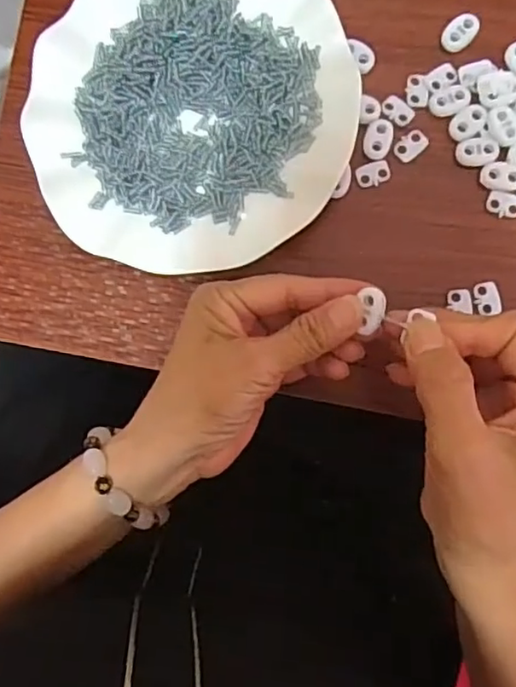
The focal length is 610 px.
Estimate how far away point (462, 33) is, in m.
0.341
